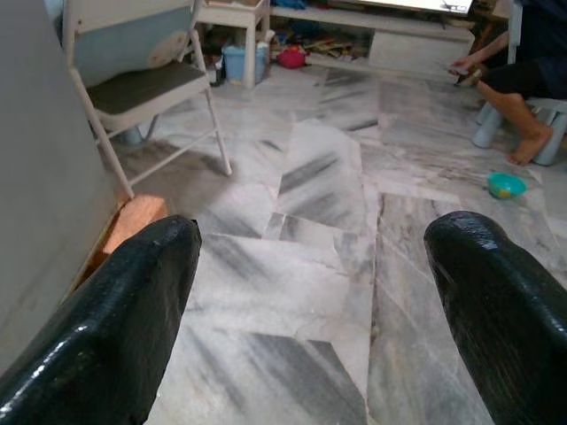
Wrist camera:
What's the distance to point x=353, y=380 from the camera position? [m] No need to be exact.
0.84
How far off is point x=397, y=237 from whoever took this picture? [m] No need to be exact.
1.18
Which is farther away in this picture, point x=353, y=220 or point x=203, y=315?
point x=353, y=220
